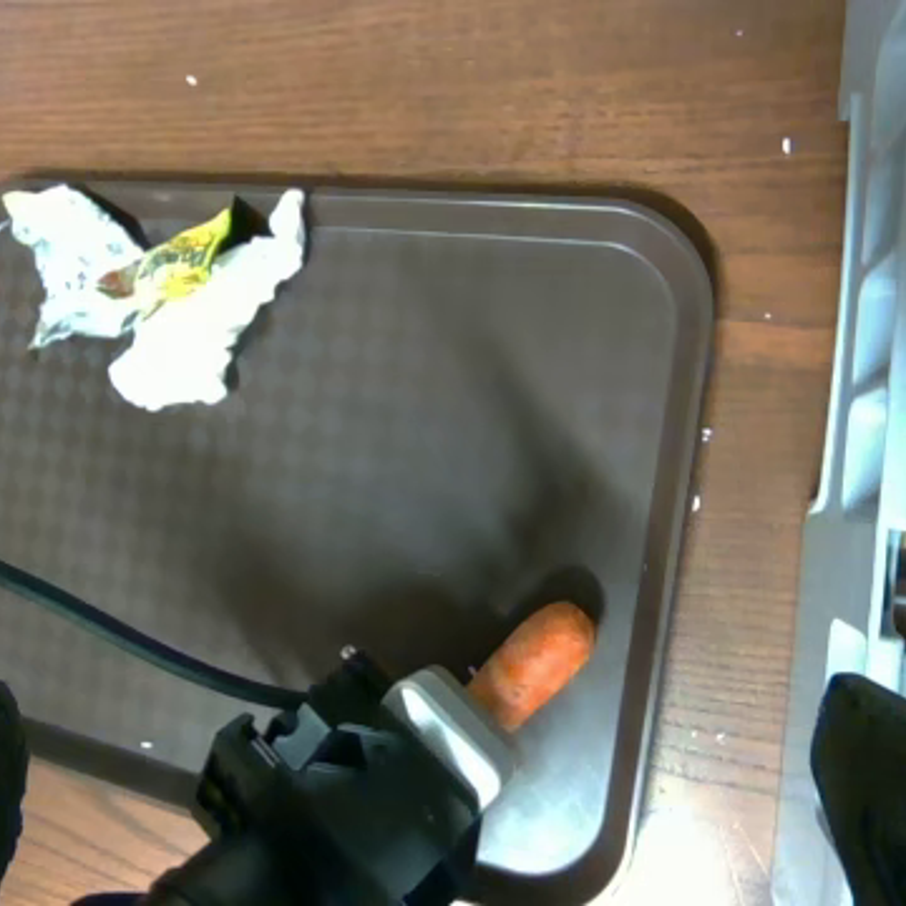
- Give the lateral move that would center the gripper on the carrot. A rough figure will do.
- 5 centimeters to the right.
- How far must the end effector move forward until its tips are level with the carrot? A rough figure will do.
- Approx. 18 centimeters.
